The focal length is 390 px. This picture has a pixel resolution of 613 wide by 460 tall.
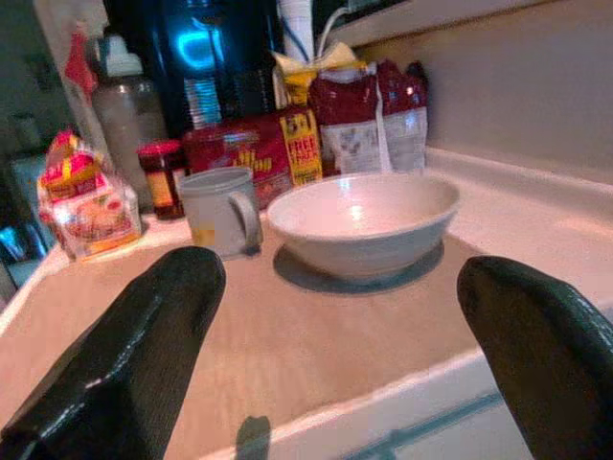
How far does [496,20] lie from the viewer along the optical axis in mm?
409

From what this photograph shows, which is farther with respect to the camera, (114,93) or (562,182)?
(114,93)

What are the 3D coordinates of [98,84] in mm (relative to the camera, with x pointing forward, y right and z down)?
(530, -289, -199)

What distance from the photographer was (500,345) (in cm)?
8.6

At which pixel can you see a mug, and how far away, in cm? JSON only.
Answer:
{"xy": [220, 210], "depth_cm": 37.0}

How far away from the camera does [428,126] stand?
570 mm

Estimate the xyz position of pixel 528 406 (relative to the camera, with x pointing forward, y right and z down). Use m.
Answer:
(0.077, 0.044, 0.035)

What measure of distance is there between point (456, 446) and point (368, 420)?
10.8cm

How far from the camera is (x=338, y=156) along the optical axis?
0.528 meters

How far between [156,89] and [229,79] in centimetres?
13.8

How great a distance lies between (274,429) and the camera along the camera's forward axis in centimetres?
20.5

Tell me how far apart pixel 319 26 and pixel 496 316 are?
75.9 cm

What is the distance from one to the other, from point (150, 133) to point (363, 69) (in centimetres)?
31.4

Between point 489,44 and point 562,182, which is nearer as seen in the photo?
point 562,182

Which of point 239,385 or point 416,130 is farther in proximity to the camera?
point 416,130

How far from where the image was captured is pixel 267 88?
0.678 metres

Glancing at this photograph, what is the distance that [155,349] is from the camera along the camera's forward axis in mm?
66

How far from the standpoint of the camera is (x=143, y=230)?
20.34 inches
